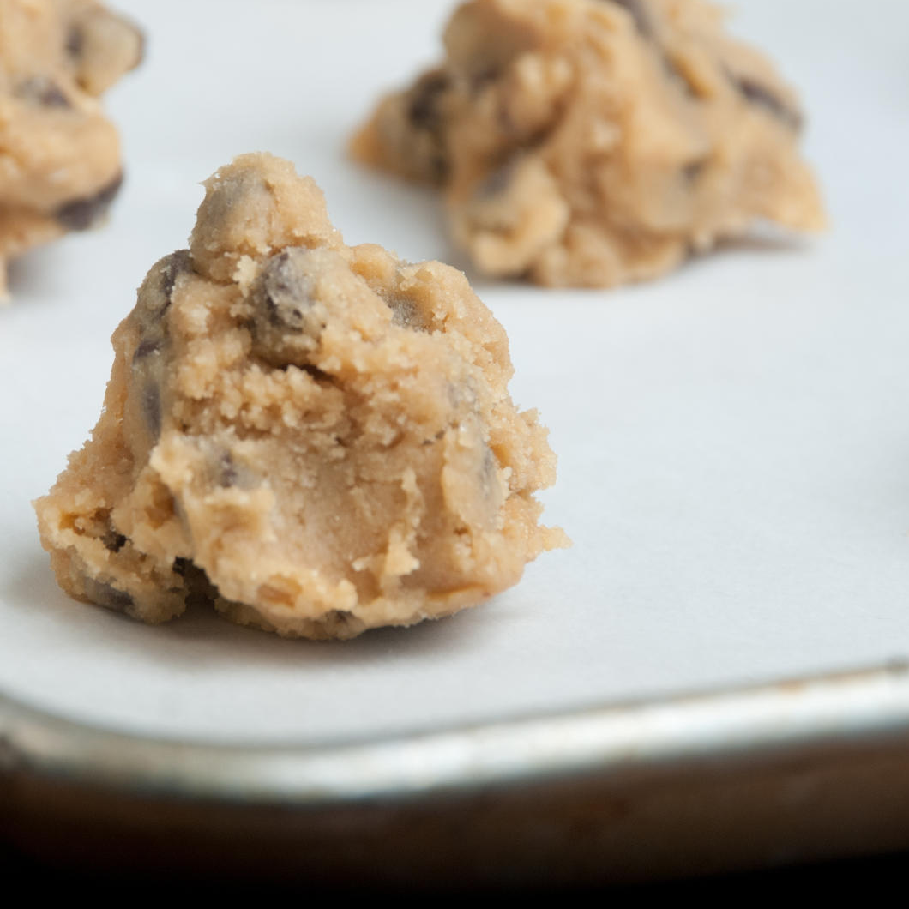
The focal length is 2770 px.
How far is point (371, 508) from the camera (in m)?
0.236
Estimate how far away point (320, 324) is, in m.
0.236
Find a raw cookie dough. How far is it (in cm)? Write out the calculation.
Location: (302, 430)
Edges: (97, 426), (545, 441)
Span in the image = √((545 - 97)² + (441 - 426)²) = 448 px
True span ≈ 3.8 cm
Depth = focal length × true span / span in the image = 2770 × 3.8 / 448 = 23.5 cm
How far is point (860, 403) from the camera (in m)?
0.297
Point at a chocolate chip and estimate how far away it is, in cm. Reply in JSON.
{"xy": [283, 310], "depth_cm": 23.5}
